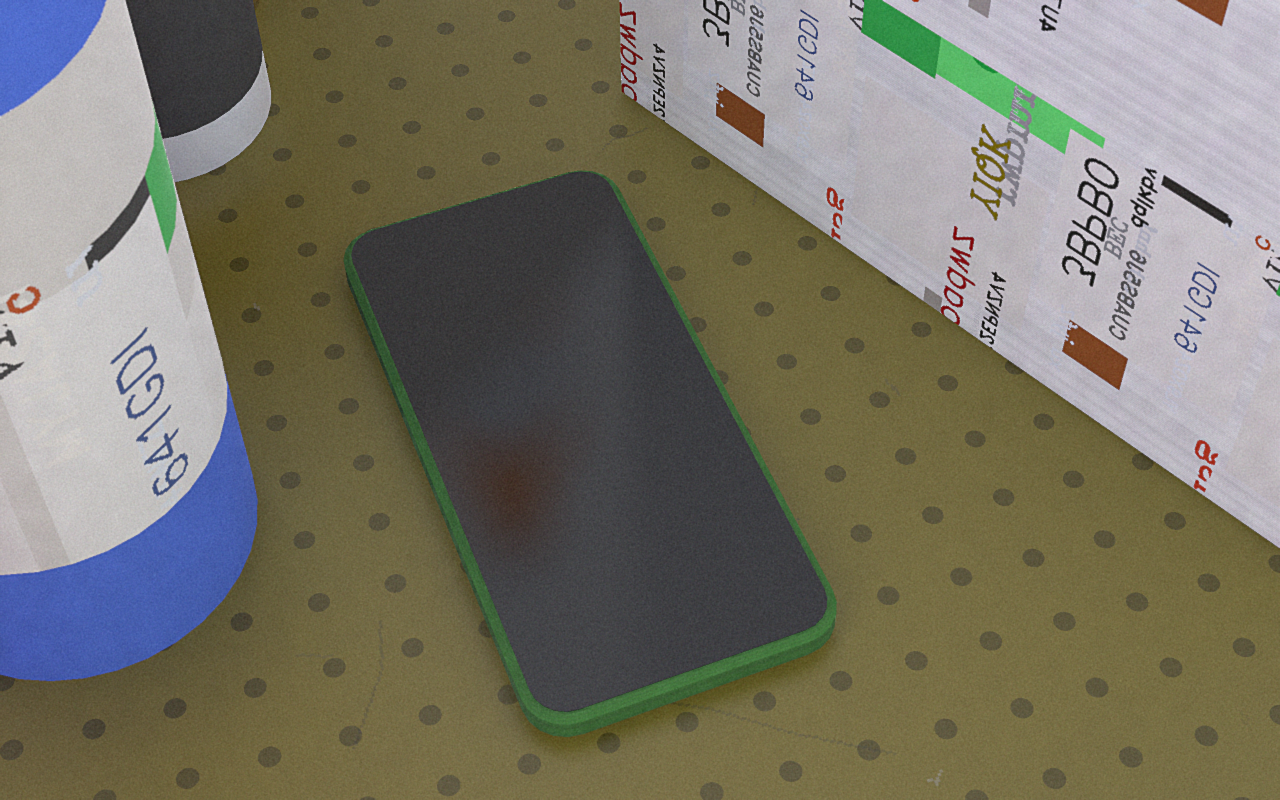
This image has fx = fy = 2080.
1. How far back from the lens is the phone at [585, 454], in inches? A rough figure will do.
18
2. Determine whether the spot at pixel [646, 321] or the spot at pixel [38, 149] is closer to the camera.
spot at pixel [38, 149]
3. how far apart the spot at pixel [550, 635] and the phone at [585, 454]
Measure in inches. A rough figure will do.
2
4. From where this photo was taken, how far away is the spot at pixel [550, 635], in inches? A rough figure will do.
17
5. How far off is the spot at pixel [658, 329] from whoever took this picture, in inches? A rough figure will do.
18
